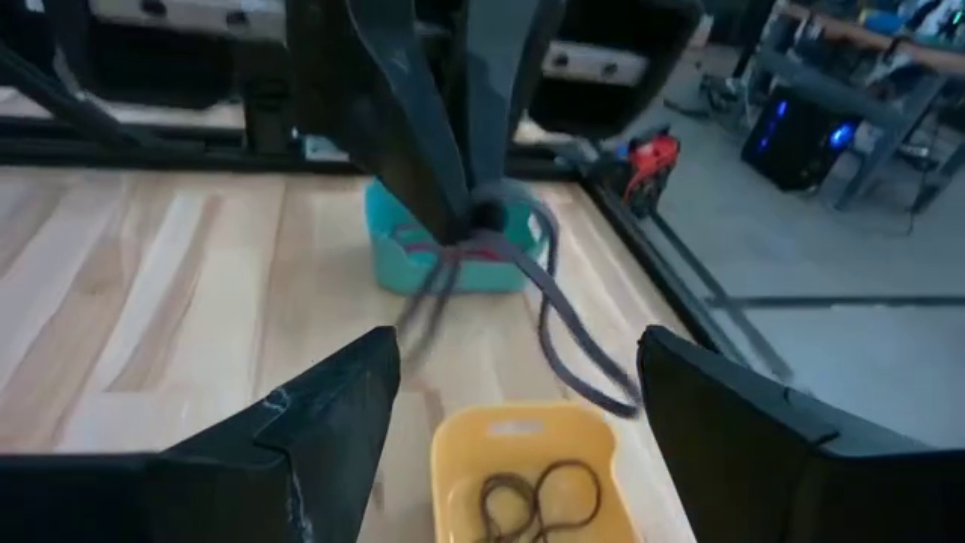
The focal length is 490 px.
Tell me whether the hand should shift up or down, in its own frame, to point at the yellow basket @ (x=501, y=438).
Move down.
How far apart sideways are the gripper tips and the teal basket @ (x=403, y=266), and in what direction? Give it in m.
Approximately 0.072m to the left.
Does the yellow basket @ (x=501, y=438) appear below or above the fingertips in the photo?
The yellow basket @ (x=501, y=438) appears below the fingertips in the photo.
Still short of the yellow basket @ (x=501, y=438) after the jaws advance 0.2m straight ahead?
No
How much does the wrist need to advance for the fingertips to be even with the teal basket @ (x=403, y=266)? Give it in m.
That'd be 0.270m.
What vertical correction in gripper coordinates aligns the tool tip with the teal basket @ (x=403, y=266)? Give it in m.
You'd move 0.081m down.
